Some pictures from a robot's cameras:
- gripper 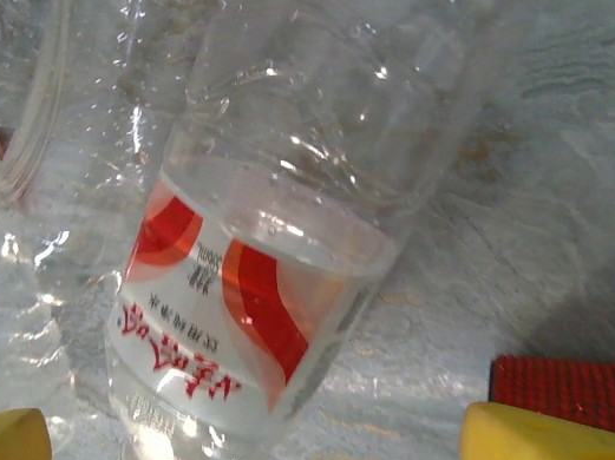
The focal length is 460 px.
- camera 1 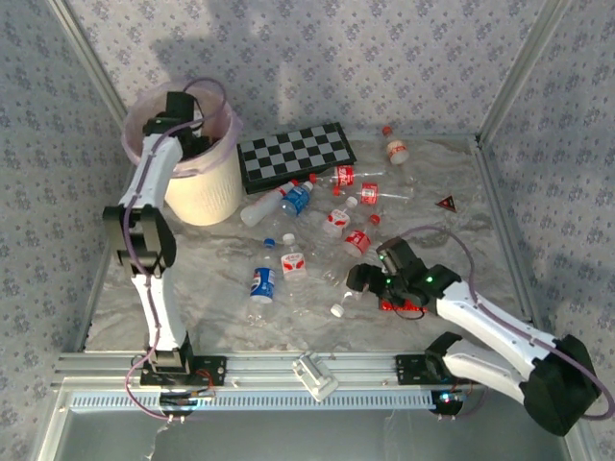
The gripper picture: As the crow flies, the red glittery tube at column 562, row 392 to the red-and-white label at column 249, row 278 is 0.076 metres.
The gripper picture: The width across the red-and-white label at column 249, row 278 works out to 0.056 metres.
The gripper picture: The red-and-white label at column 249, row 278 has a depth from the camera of 0.097 metres.
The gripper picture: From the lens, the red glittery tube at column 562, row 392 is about 0.103 metres away.
